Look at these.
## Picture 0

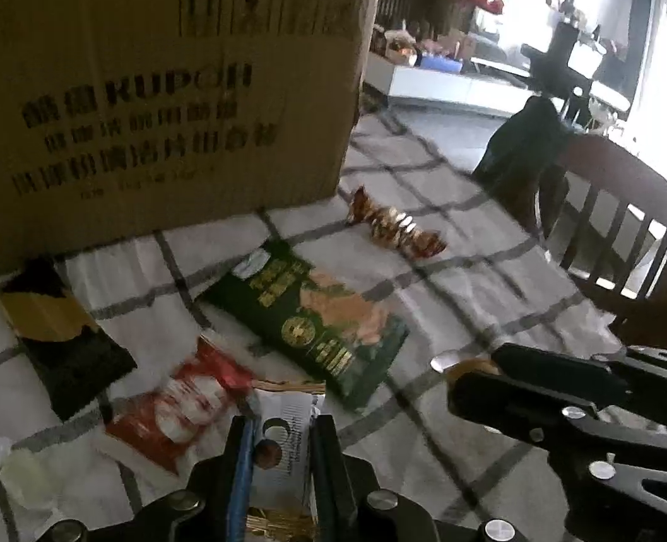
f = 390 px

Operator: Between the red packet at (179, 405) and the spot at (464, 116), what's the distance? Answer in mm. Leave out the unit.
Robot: 2858
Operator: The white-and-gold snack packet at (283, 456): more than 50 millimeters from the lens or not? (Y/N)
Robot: Y
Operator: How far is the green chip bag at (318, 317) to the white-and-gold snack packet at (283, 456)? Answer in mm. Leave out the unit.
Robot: 70
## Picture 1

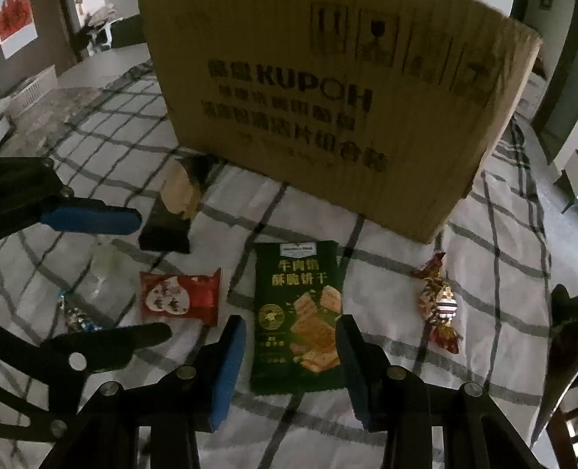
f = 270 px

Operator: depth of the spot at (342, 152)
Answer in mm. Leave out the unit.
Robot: 145
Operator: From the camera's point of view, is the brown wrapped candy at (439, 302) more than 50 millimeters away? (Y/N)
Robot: Y
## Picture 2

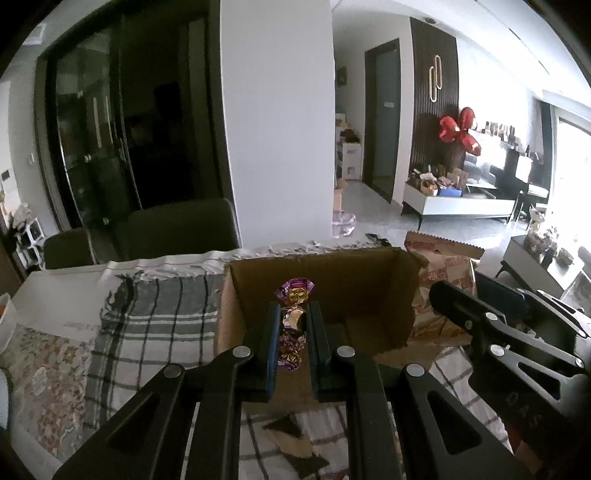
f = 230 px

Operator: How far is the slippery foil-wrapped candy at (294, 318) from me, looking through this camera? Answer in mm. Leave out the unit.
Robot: 122
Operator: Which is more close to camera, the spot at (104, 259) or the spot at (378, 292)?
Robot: spot at (378, 292)
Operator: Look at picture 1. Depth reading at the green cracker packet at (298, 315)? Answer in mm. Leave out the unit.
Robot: 132
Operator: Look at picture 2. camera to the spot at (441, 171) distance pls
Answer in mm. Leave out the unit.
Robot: 1964
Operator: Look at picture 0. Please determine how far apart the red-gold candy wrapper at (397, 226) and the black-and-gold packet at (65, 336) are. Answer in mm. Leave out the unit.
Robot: 177
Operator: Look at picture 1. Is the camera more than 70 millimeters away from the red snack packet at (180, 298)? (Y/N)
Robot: Y
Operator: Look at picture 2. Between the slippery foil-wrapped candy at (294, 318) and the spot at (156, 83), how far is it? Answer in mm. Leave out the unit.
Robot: 1580
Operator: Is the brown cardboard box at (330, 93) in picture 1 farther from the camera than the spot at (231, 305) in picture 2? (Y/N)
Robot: N
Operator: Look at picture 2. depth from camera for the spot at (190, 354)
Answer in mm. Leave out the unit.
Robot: 317
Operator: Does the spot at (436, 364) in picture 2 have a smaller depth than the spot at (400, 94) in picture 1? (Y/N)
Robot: N
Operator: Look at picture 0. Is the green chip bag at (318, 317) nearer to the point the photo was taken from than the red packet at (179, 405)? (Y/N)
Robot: N
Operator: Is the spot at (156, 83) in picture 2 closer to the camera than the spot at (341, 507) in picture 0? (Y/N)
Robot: N
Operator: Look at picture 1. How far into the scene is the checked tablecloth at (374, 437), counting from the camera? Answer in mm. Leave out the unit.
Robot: 102
